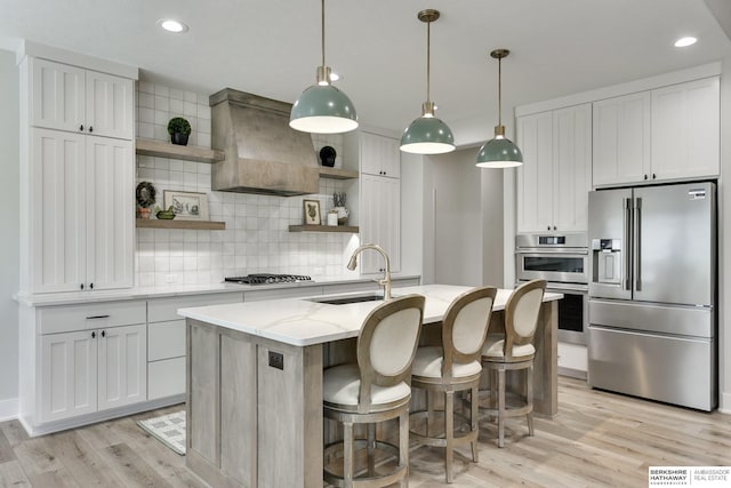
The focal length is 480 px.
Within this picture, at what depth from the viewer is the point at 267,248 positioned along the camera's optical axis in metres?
4.99

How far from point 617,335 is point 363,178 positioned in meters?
3.04

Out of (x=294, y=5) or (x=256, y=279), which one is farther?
(x=256, y=279)

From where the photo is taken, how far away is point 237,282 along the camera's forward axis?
4.40m

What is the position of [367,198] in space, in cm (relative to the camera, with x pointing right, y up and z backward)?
(2, 53, -559)

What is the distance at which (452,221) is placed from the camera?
698cm

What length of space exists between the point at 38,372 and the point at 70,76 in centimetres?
207

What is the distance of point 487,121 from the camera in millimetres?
5148

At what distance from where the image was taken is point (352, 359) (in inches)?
105

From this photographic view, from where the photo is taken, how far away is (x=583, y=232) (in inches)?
174

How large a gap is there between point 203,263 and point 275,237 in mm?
836

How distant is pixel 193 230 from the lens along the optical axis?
4457 millimetres

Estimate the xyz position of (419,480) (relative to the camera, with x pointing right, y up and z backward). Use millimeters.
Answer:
(291, -1266, -2564)

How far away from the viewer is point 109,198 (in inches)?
142

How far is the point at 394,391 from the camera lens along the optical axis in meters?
2.19

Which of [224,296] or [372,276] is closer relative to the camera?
[224,296]

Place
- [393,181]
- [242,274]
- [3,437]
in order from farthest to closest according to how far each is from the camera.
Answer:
[393,181] → [242,274] → [3,437]

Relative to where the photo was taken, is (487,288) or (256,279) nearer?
(487,288)

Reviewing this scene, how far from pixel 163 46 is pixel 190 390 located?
2.38 metres

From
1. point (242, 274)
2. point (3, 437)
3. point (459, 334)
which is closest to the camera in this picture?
point (459, 334)

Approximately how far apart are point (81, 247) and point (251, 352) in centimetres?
203

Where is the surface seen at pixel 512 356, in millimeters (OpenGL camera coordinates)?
(915, -698, -2986)

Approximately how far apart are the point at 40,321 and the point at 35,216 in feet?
2.35
